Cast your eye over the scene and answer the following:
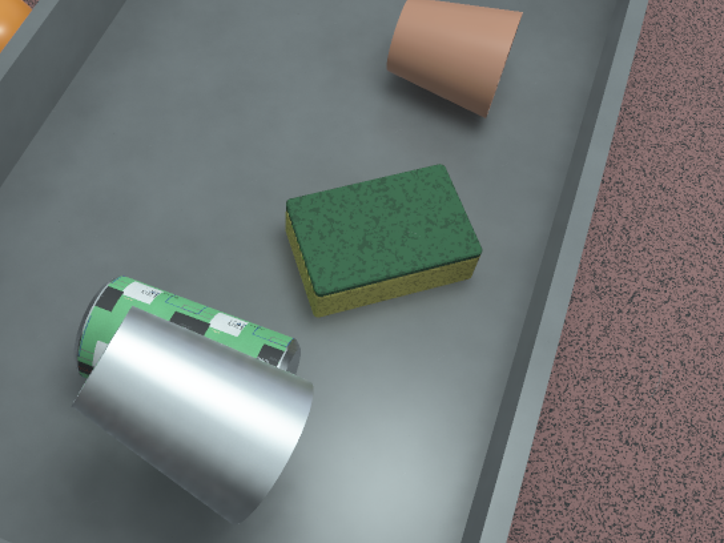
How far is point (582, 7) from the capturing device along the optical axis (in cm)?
72.5

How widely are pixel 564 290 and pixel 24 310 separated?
343 millimetres

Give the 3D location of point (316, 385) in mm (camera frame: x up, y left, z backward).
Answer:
(-72, 29, -547)

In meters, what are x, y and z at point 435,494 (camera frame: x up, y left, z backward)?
(-0.134, -0.044, -0.522)

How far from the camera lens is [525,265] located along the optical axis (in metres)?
0.602

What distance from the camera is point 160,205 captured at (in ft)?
1.968

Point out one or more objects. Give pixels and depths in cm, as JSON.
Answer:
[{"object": "cup", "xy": [197, 410], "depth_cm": 39.6}, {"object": "sponge", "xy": [381, 240], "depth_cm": 55.9}]

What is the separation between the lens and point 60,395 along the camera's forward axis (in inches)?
20.80

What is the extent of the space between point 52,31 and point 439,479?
403 mm

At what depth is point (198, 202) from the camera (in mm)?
604

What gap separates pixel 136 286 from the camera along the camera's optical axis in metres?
0.504

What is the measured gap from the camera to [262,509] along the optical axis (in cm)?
50.8

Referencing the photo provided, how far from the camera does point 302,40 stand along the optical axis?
684mm
